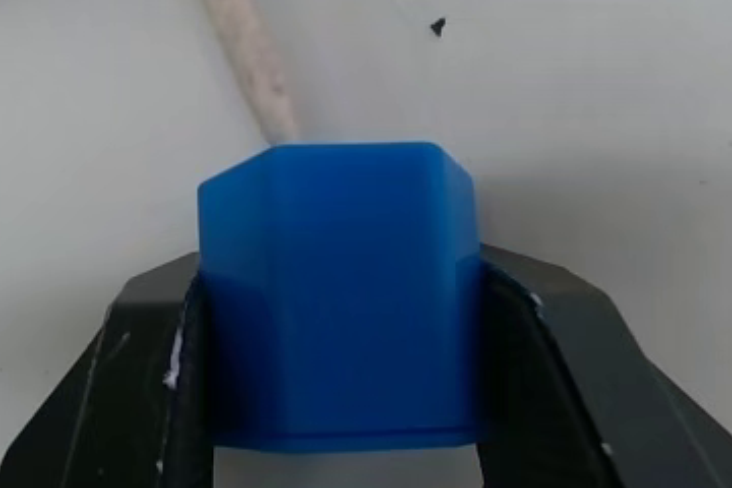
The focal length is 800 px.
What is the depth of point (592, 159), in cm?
9.8
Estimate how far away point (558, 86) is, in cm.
10.0
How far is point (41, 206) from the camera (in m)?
0.104
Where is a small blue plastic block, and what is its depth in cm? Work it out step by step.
Pixel: (338, 247)
Edges: (337, 144), (342, 449)
Apparent size = √((342 - 337)² + (449 - 144)²) = 305 px
Real size ≈ 2.9 cm
Depth = focal length · real size / apparent size = 800 · 2.9 / 305 = 7.6 cm
